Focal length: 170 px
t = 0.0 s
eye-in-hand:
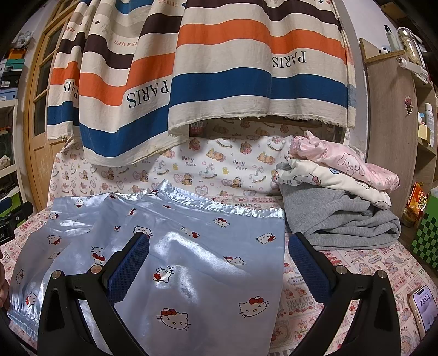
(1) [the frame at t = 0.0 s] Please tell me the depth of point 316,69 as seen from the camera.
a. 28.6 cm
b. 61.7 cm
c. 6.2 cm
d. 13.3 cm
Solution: a
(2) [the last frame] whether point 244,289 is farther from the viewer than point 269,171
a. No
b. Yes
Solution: a
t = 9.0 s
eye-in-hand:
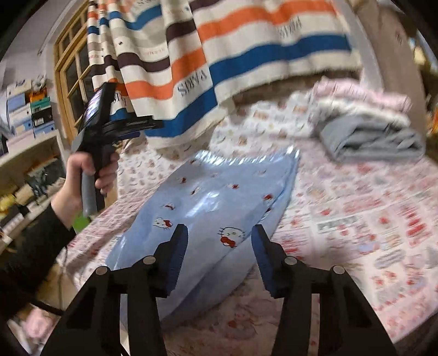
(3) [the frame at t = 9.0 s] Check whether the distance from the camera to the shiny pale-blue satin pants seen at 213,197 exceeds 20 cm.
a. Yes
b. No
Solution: a
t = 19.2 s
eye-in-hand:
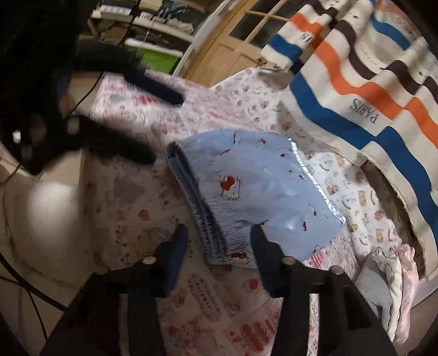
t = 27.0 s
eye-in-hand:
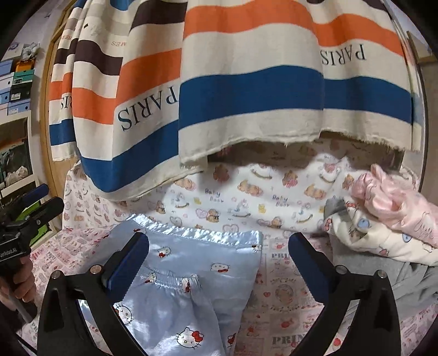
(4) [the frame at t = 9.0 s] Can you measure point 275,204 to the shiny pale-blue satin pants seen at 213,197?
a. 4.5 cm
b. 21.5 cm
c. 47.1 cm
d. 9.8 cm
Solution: d
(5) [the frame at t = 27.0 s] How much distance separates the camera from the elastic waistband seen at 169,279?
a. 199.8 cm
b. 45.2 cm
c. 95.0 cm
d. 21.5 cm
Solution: d
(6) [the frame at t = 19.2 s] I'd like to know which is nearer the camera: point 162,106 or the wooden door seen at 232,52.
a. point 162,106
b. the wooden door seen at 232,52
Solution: a
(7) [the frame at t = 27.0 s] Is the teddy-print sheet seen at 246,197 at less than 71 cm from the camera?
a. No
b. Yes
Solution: b
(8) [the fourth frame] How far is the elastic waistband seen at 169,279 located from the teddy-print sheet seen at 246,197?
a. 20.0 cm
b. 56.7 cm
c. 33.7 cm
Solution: a
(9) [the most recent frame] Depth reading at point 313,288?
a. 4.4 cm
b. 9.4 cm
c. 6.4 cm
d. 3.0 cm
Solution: c
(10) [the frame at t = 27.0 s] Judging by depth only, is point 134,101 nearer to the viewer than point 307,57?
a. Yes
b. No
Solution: b
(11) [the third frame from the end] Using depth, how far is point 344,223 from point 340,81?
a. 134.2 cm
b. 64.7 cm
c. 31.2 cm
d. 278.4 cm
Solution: c
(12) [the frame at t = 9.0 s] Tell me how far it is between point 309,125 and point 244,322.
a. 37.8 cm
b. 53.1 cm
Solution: b
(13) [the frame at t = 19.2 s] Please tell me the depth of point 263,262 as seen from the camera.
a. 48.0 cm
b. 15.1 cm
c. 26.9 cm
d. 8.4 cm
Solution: d
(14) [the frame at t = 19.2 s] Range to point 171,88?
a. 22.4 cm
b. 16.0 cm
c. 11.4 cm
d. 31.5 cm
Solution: c
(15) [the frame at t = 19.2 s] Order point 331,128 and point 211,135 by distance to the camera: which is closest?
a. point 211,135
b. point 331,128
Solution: a
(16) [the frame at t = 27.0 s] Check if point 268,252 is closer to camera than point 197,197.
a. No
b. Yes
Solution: b
